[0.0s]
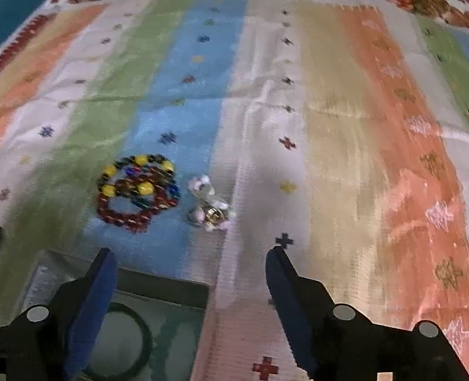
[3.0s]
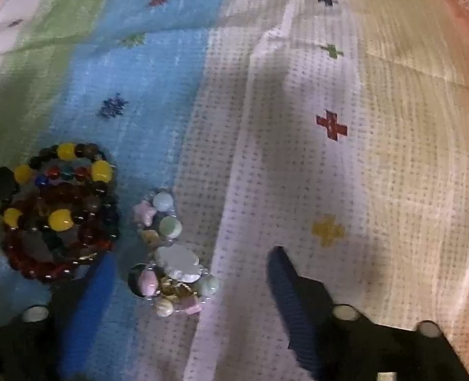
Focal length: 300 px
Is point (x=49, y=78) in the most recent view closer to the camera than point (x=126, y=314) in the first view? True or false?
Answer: true
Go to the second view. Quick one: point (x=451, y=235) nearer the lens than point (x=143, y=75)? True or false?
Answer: true
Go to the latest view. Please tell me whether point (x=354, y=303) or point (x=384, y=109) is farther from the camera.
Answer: point (x=384, y=109)
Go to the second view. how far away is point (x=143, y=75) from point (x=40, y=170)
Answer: approx. 96 mm
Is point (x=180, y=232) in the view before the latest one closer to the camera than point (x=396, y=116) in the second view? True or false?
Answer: false
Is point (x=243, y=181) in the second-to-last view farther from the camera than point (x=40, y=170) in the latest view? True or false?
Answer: true
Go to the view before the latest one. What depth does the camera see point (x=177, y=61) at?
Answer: approx. 441 mm
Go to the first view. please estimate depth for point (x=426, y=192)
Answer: approx. 301 mm
